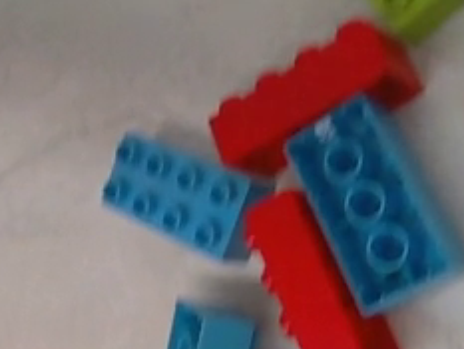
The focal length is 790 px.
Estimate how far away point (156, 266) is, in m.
0.325
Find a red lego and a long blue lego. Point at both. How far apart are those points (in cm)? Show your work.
Red lego: pixel (363, 60), depth ≈ 24.0 cm
Long blue lego: pixel (391, 236), depth ≈ 24.5 cm
Offset in the image plane ≈ 5.5 cm
Depth offset = 24.5 - 24.0 = 0.5 cm
Straight-line distance = sqrt(offset in the image plane^2 + depth offset^2) = sqrt(5.5^2 + 0.5^2) = 5.5 cm
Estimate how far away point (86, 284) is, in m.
0.350
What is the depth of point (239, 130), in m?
0.268
